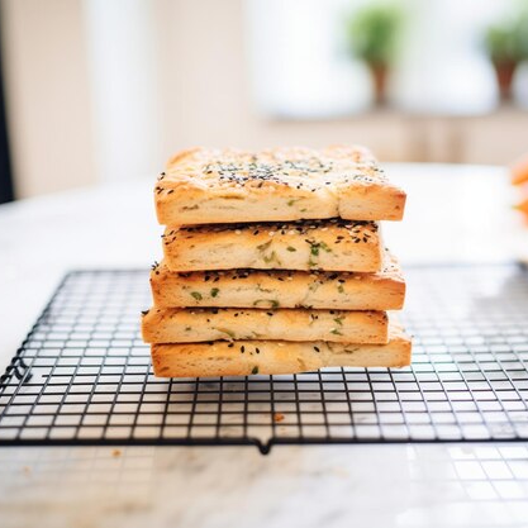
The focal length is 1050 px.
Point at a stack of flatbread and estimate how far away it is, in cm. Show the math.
Location: (274, 265)
Endpoints: (152, 280), (385, 250)
Size in the image = sqrt((385 - 152)^2 + (280 - 250)^2) = 235 px
True size ≈ 11.2 cm
Distance = focal length * true size / size in the image = 1050 * 11.2 / 235 = 50.0 cm
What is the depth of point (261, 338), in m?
0.50
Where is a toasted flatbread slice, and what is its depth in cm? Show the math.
Location: (275, 356)
Endpoints: (153, 361), (409, 351)
Size in the image = sqrt((409 - 153)^2 + (361 - 351)^2) = 256 px
True size ≈ 12.1 cm
Distance = focal length * true size / size in the image = 1050 * 12.1 / 256 = 49.6 cm
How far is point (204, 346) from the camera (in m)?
0.50
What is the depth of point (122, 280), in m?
0.62
